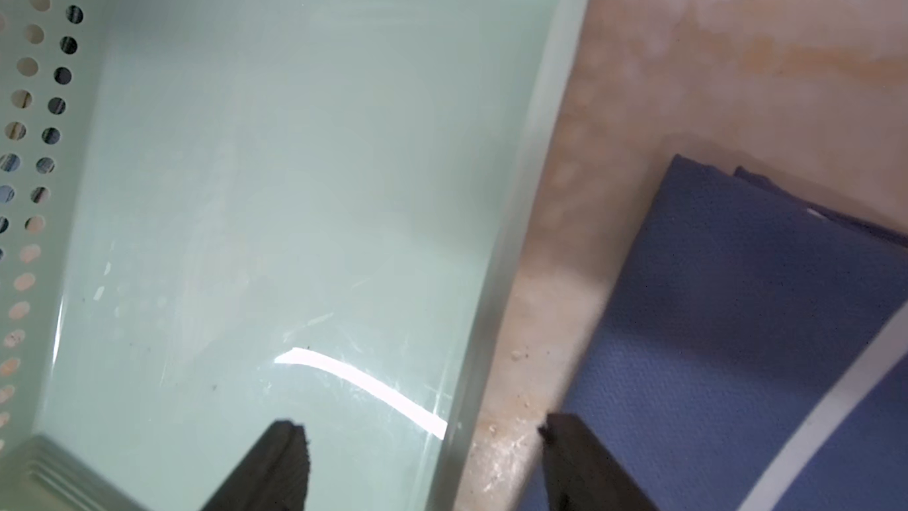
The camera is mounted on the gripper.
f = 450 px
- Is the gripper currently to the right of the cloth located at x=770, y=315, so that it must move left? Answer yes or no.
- No.
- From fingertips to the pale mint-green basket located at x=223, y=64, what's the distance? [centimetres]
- 18 centimetres.
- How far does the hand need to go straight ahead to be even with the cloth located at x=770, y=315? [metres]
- 0.05 metres.
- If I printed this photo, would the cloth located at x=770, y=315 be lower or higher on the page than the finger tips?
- Higher.
